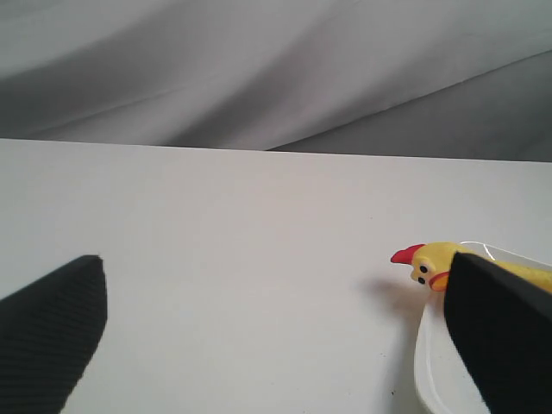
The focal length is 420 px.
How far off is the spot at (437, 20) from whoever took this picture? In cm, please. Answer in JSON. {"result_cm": 71.3}
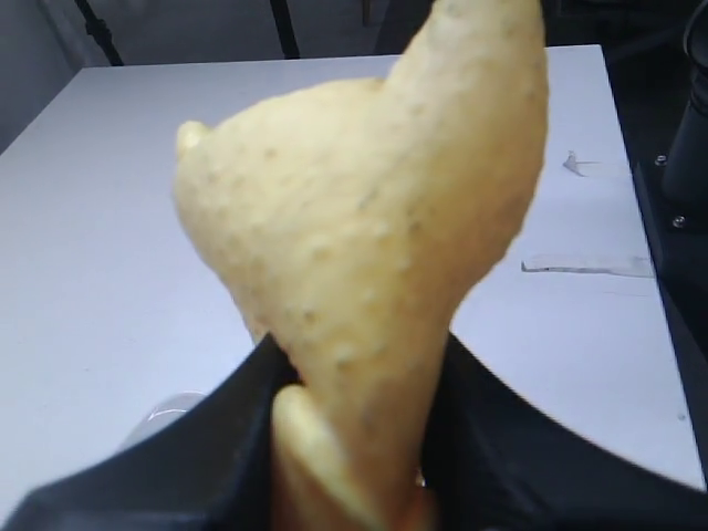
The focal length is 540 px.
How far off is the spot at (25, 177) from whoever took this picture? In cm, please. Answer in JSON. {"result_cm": 56.9}
